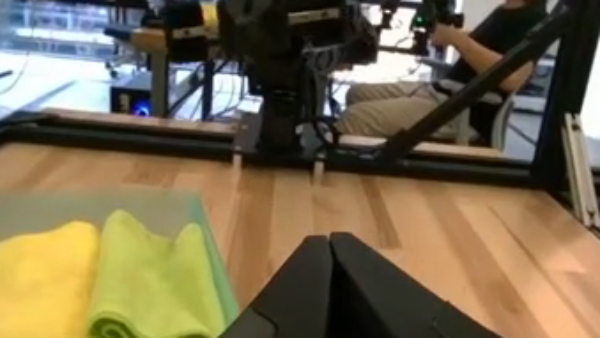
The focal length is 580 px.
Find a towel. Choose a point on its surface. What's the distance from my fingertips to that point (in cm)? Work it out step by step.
Where the fingertips would meet: at (325, 260), depth ~ 11.0 cm
Towel: at (154, 303), depth ~ 34.0 cm
Ahead = object depth - fingertip depth = 34.0 - 11.0 = 23.0 cm
Right of the fingertips ~ -8.0 cm
Down from the fingertips ~ 6.6 cm
Total distance = sqrt(ahead**2 + right**2 + down**2) = sqrt(23.0**2 + (-8.0)**2 + 6.6**2) = 25.2 cm
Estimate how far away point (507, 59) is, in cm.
72.3
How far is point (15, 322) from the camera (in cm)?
29.9
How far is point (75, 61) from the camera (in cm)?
453.6
